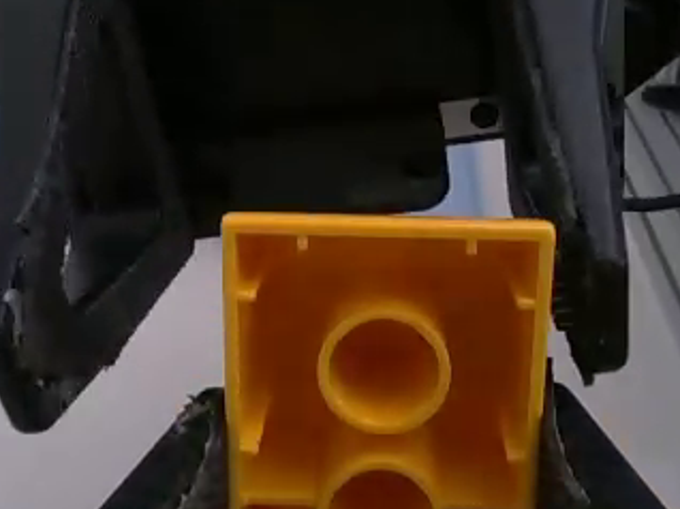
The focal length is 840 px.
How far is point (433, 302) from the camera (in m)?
0.084
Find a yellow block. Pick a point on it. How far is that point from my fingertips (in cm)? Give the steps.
Where the fingertips would meet: at (364, 437), depth ≈ 9.5 cm
Yellow block: at (390, 437), depth ≈ 8.5 cm
Ahead = object depth − fingertip depth = 8.5 − 9.5 = -1.0 cm
Right of the fingertips ≈ 0.3 cm
Down from the fingertips ≈ -0.3 cm
Distance = √(ahead² + right² + down²) = √((-1.0)² + 0.3² + (-0.3)²) = 1.1 cm
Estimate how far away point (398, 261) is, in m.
0.083
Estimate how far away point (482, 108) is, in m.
0.155
